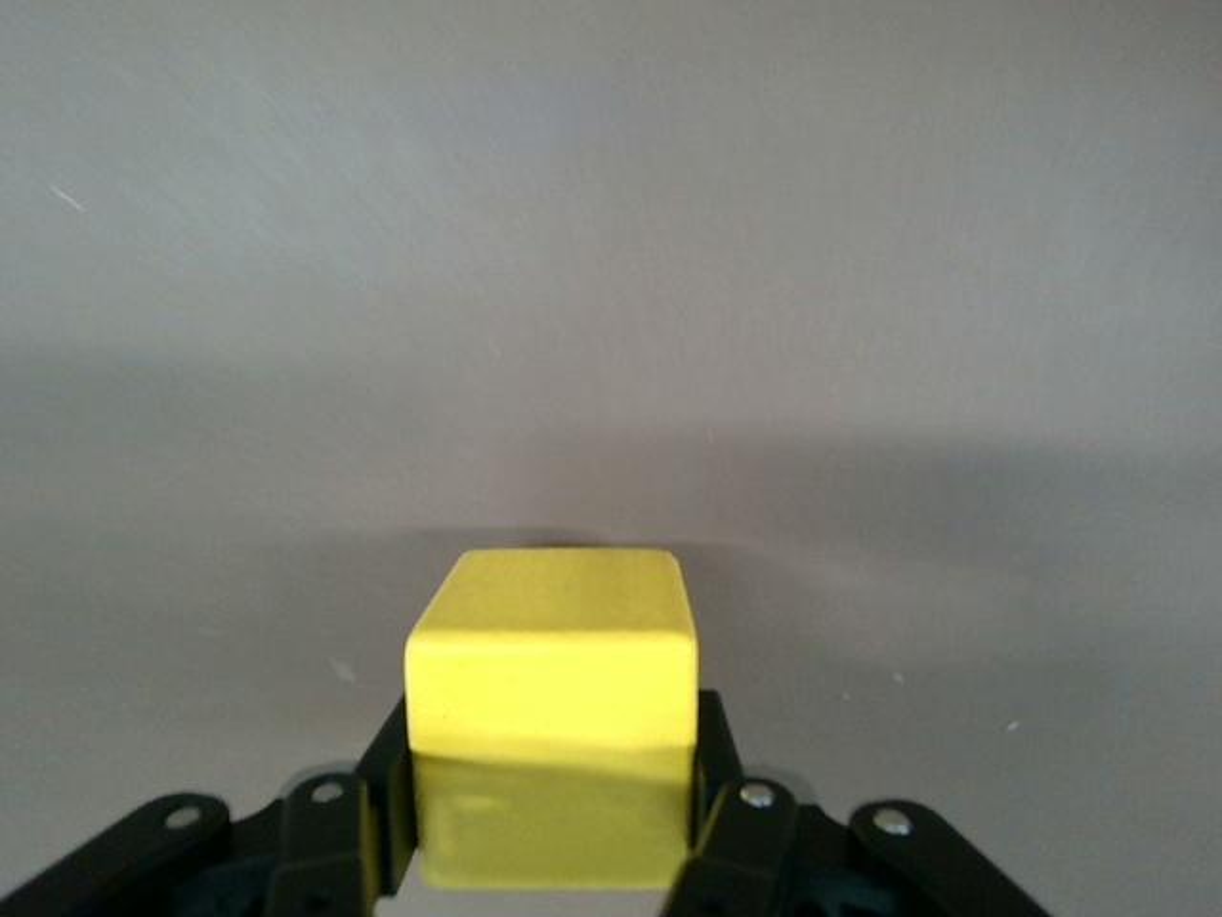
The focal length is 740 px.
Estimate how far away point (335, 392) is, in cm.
19.6
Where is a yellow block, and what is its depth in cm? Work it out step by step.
Position in the image: (548, 663)
Edge pixels: (409, 717), (695, 717)
Size in the image = 695 - 409 = 286 px
Actual size ≈ 5.0 cm
Depth = focal length × actual size / size in the image = 740 × 5.0 / 286 = 12.9 cm
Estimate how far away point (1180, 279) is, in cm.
18.5
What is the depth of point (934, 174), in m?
0.182
